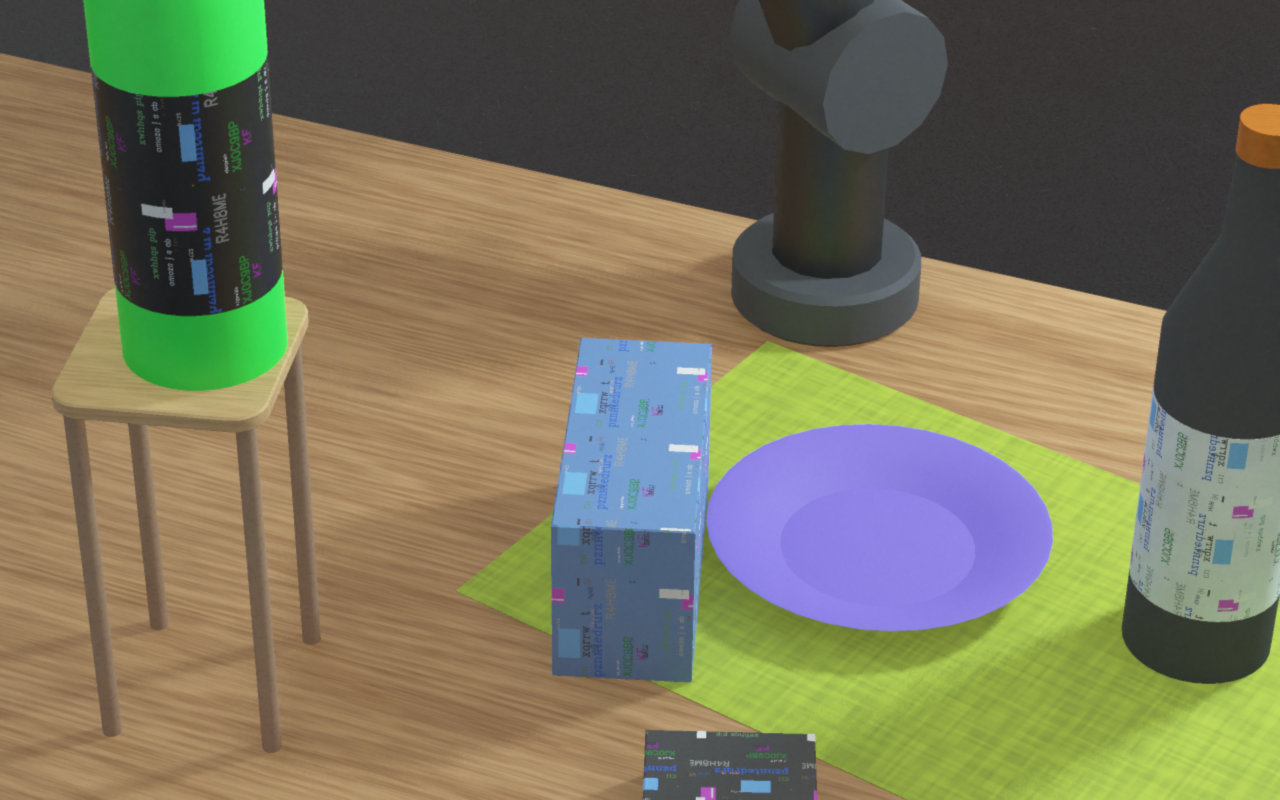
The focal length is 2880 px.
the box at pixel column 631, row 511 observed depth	5 ft
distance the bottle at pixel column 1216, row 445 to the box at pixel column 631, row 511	1 ft
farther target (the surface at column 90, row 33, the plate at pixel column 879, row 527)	The plate at pixel column 879, row 527
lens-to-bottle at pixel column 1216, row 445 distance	4 ft
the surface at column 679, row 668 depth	5 ft
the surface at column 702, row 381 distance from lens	5 ft
